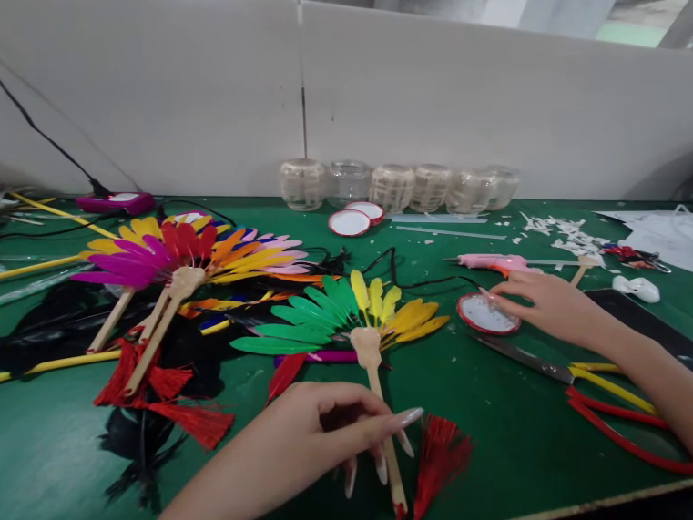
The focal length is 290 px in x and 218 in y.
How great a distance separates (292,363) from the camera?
0.288m

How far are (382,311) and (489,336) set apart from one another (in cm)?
12.2

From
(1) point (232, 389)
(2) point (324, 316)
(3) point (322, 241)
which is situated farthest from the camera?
(3) point (322, 241)

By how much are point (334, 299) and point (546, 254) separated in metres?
0.388

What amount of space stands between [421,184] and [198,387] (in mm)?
503

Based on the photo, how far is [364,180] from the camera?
536 millimetres

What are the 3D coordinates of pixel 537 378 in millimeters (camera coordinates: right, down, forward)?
(185, 148, 281)

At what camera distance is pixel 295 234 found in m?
0.489

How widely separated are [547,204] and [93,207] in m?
0.963

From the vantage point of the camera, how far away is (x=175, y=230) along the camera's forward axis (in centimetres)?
39.6

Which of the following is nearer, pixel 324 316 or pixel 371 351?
pixel 371 351

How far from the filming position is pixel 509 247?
1.598 ft

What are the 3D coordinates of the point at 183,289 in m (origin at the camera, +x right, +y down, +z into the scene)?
(-0.175, 0.040, 0.335)

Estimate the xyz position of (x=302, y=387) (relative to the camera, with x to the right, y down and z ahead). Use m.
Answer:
(-0.027, 0.109, 0.207)

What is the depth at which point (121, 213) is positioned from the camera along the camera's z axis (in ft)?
1.705

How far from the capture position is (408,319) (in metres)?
0.331

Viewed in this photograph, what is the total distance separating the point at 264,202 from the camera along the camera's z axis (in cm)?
59.3

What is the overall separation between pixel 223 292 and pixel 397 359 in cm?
22.9

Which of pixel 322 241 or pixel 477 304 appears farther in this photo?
pixel 322 241

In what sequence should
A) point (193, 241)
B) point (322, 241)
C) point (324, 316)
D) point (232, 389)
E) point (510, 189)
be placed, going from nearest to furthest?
point (232, 389), point (324, 316), point (193, 241), point (322, 241), point (510, 189)

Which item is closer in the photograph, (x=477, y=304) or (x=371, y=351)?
(x=371, y=351)

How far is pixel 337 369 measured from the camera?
29.5cm

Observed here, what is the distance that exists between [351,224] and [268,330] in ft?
0.873
